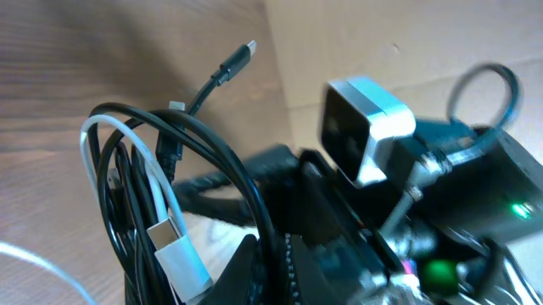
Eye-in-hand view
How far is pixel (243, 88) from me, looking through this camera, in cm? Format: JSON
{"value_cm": 67.3}
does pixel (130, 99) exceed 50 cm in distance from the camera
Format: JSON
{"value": false}
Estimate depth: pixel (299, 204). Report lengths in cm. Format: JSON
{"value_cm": 17.2}
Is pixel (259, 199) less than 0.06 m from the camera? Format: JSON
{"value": false}
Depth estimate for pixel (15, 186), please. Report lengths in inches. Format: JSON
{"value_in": 9.4}
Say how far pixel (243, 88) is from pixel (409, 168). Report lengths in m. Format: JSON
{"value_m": 0.593}
